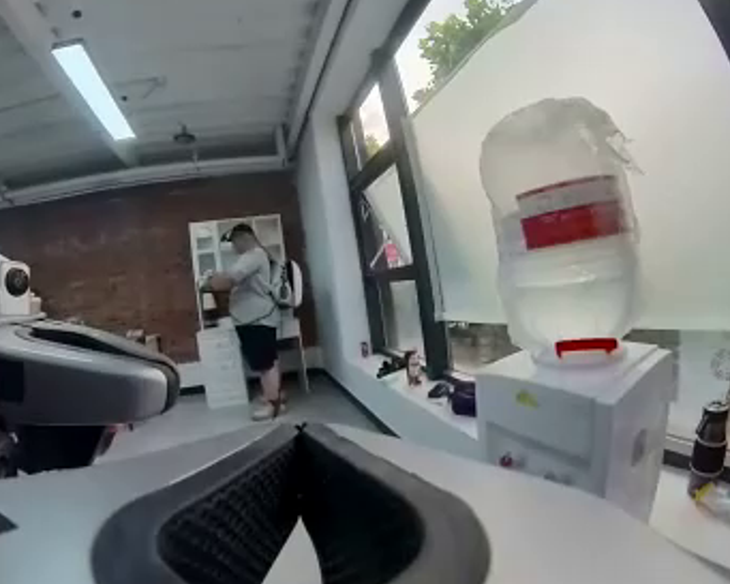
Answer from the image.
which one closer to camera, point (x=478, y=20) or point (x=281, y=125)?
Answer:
That would be point (x=478, y=20).
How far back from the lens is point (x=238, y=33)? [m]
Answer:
About 1.77 meters.
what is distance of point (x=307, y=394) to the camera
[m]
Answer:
Point (x=307, y=394) sits about 3.01 meters away.
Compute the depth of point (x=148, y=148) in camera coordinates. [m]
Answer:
Approximately 2.95 meters.
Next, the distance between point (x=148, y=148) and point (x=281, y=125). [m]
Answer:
Best guess: 1.57 meters.
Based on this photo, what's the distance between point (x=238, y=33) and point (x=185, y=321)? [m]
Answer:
Straight line: 2.89 meters.
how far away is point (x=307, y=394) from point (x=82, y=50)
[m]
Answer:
~3.18 meters
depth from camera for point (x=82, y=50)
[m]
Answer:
1.09 meters.
